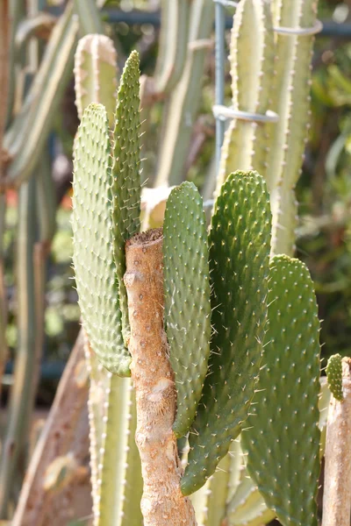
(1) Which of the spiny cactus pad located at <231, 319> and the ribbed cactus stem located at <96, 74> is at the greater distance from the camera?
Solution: The ribbed cactus stem.
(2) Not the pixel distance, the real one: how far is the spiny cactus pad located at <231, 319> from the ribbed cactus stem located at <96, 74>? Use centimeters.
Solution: Approx. 65.1 centimeters.
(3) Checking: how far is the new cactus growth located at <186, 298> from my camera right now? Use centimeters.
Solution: Approx. 107.4 centimeters.
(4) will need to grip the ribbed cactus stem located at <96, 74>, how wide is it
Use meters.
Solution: Approx. 0.060 meters.
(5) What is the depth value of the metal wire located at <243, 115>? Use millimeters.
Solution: Approx. 1549 millimeters.
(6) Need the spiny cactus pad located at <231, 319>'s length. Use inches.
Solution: Approx. 11.7 inches.
